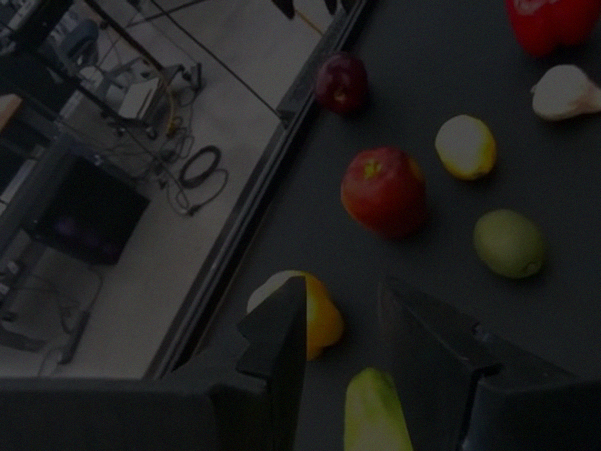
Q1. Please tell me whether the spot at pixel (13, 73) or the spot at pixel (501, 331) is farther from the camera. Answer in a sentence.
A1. I'd go with the spot at pixel (13, 73).

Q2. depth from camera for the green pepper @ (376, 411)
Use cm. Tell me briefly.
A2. Depth: 29 centimeters.

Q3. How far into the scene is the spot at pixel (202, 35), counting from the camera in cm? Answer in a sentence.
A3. The depth is 337 centimeters.

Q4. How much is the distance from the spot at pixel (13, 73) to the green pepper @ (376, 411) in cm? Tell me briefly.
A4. Best guess: 366 centimeters.

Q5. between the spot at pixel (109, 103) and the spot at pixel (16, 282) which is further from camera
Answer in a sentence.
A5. The spot at pixel (109, 103) lies farther out.

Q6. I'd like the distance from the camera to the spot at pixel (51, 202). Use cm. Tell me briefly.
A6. Depth: 212 centimeters.

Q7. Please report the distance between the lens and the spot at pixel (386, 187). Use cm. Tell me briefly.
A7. Depth: 35 centimeters.

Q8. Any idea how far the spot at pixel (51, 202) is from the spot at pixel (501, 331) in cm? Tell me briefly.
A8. Around 233 centimeters, point to point.

